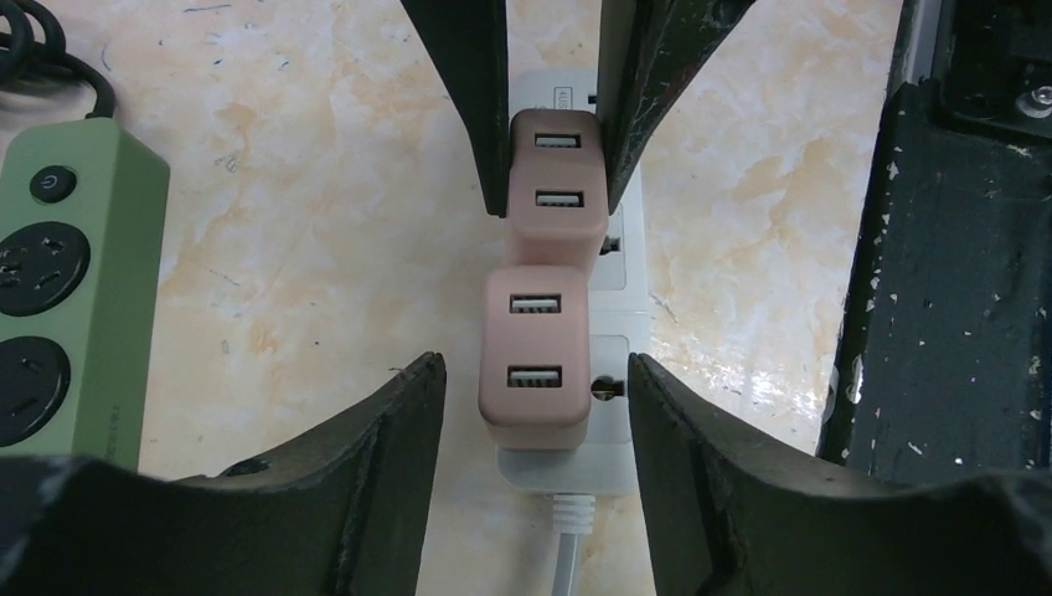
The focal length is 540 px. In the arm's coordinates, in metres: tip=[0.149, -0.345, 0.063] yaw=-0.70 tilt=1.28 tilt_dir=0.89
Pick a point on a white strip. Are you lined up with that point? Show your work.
White strip: pixel (583, 469)
Going straight down, the gripper lands at: (534, 367)
Offset right in the image ~ 0.013 m
Offset up in the image ~ -0.025 m
Image right, in the arm's axes = (cos(yaw), sin(yaw)) = (cos(-0.70), sin(-0.70)) = (0.765, -0.644)
Image up, in the arm's axes = (-sin(yaw), cos(yaw)) = (0.644, 0.765)
Move = offset right * image right + offset up * image up = 0.013 * (0.765, -0.644) + (-0.025) * (0.644, 0.765) = (-0.006, -0.027) m
Target = tip + move = (0.149, -0.345) + (-0.006, -0.027) = (0.143, -0.372) m
Length of the move = sqrt((-0.006)**2 + (-0.027)**2) = 0.028 m
Lined up (within 0.02 m)? 0.028 >= 0.02, so no
